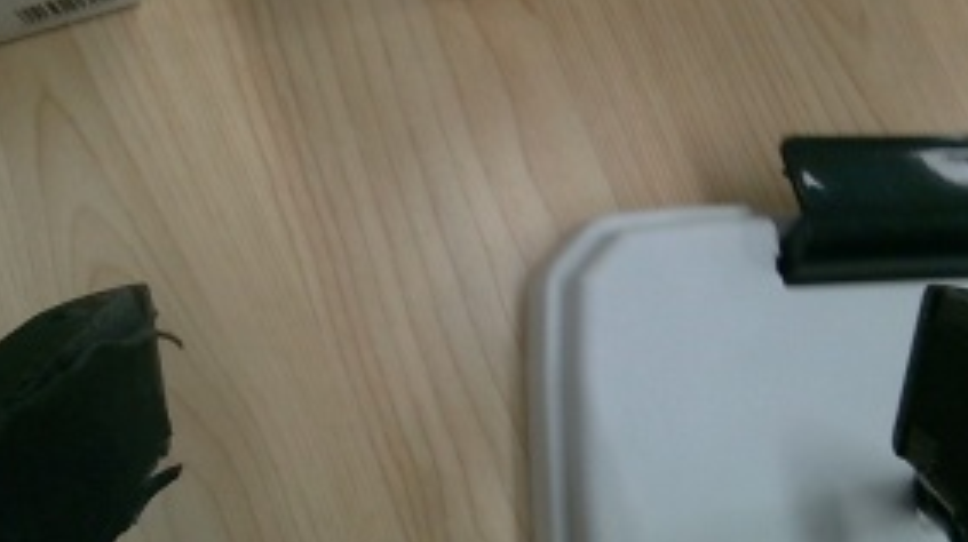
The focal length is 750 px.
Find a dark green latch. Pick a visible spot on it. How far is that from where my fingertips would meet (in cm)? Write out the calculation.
Where the fingertips would meet: at (528, 310), depth ≈ 11.2 cm
Dark green latch: at (918, 204), depth ≈ 18.2 cm
Ahead = object depth - fingertip depth = 18.2 - 11.2 = 7.0 cm
Right of the fingertips ≈ 10.1 cm
Down from the fingertips ≈ -2.2 cm
Straight-line distance = sqrt(ahead^2 + right^2 + down^2) = sqrt(7.0^2 + 10.1^2 + (-2.2)^2) = 12.5 cm
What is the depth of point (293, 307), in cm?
18.8
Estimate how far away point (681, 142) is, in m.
0.21
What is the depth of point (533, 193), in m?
0.20
